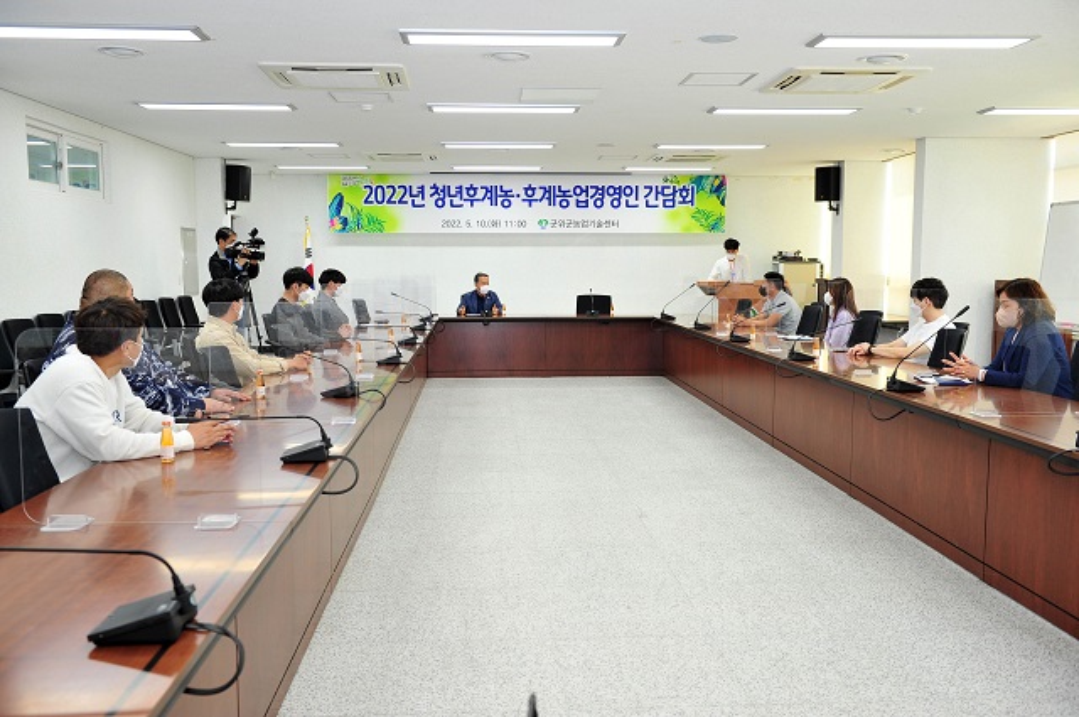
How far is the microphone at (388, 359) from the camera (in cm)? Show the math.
Edges: (359, 340), (404, 362)
True size parallel to the image plane ≈ 35.2 cm
Size in the image = √((404 - 359)² + (362 - 340)²) = 50 px
Focal length ≈ 1020 px
Depth = focal length · true size / size in the image = 1020 · 35.2 / 50 = 718.1 cm
